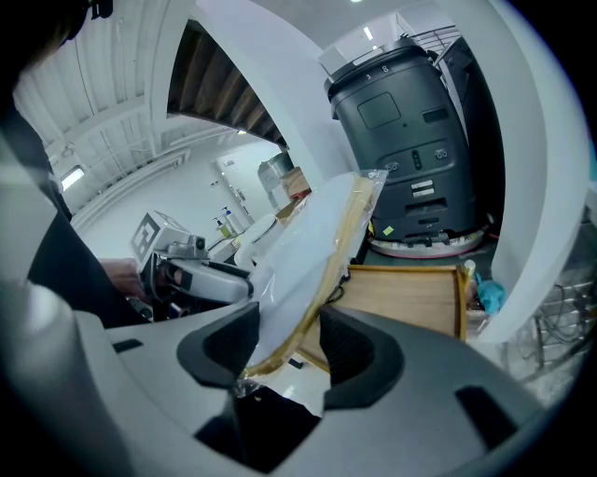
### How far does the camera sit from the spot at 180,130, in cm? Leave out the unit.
171.7

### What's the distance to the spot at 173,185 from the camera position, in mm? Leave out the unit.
2363

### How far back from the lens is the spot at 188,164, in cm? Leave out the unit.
254.0

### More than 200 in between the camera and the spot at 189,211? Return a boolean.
false

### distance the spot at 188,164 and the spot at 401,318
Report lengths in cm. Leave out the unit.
391.1

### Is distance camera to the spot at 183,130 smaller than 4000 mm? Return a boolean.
true

